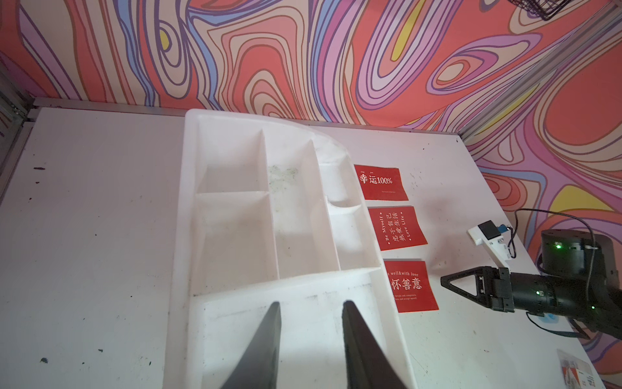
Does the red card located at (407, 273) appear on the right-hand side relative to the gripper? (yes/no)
yes
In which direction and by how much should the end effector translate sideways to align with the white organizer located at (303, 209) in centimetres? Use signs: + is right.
-0.9
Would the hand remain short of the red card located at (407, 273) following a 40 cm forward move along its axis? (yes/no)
no
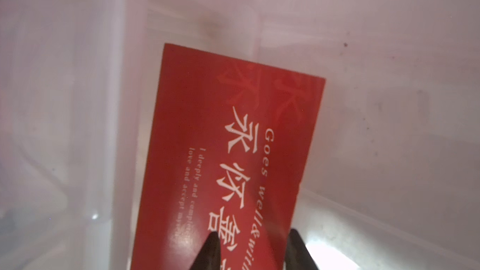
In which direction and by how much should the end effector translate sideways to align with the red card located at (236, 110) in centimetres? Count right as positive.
-0.8
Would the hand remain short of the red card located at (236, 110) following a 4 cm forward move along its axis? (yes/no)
no
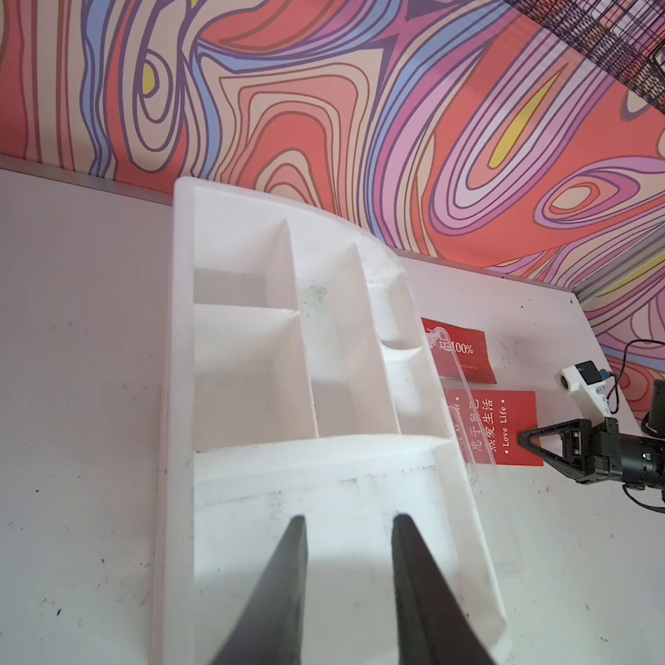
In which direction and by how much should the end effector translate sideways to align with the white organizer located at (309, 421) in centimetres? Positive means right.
-1.9
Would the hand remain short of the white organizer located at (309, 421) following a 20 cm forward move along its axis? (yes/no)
no
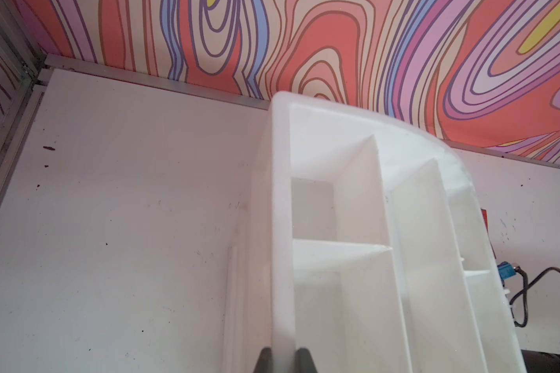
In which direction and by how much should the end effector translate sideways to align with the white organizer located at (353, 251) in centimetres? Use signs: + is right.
+4.0
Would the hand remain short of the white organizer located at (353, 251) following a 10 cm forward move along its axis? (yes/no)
no
